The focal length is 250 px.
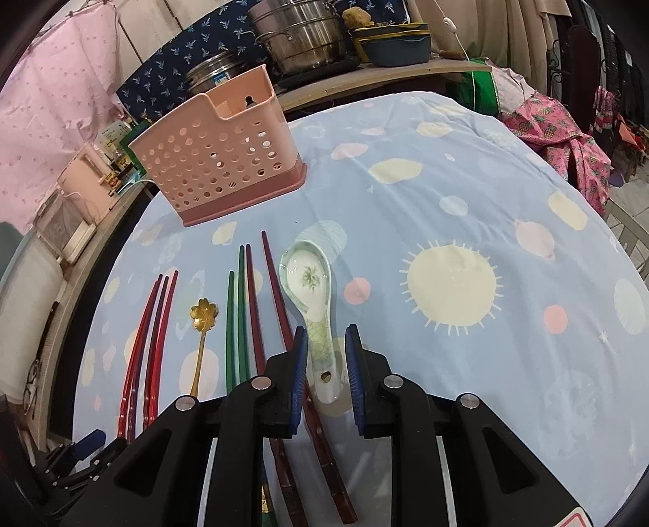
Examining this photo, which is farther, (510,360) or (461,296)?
(461,296)

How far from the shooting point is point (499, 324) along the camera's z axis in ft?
0.393

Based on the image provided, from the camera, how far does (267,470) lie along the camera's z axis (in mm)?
110

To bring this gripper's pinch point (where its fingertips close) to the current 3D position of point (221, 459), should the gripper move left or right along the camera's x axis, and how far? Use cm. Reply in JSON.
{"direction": "left", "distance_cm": 2.6}

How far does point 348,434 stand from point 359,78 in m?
0.708

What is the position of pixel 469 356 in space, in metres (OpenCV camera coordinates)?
(0.079, 0.046, 0.117)

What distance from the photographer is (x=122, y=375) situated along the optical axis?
0.188m

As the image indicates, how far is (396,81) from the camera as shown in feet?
1.655

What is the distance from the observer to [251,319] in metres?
0.175

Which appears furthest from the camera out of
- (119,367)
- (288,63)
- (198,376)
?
(288,63)

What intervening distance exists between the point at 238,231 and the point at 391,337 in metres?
0.190

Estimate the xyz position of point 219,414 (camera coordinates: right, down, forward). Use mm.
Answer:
(-33, 43, 63)

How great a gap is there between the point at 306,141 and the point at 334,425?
0.367m

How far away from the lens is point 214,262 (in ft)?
0.775

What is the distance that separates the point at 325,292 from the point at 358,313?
25 millimetres

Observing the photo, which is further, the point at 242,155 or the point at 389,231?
the point at 242,155

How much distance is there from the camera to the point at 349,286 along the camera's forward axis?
16.9 cm

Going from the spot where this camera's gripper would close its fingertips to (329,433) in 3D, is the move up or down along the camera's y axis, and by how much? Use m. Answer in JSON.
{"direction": "down", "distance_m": 0.051}

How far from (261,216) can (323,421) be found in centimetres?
20.6

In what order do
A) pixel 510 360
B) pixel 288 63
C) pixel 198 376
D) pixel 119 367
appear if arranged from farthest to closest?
1. pixel 288 63
2. pixel 119 367
3. pixel 198 376
4. pixel 510 360

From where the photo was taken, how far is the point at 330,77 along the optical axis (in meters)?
0.631

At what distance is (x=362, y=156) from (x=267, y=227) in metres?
0.136

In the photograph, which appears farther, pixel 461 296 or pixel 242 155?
pixel 242 155

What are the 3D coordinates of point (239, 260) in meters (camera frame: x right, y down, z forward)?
(-0.079, -0.011, 0.220)

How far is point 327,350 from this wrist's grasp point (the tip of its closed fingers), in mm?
8

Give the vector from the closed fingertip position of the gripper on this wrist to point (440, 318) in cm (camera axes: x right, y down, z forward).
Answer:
(6.6, -0.9, 0.6)

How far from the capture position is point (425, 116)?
304 mm
